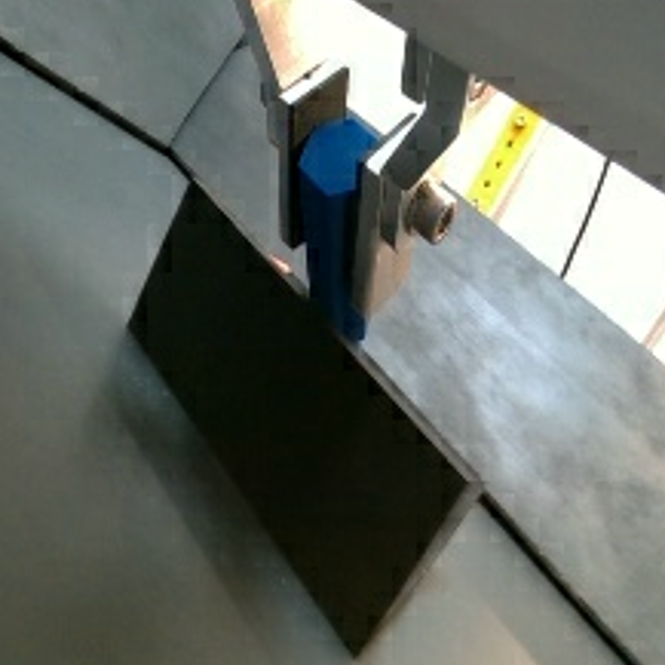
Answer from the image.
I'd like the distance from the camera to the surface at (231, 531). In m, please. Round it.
0.13 metres
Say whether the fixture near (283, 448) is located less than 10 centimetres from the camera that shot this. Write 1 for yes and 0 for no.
0
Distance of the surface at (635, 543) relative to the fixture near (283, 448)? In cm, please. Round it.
30 centimetres
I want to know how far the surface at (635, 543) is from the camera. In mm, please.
329 millimetres
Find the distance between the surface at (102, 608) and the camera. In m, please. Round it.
0.09 metres
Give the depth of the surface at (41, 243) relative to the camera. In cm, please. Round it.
18 centimetres
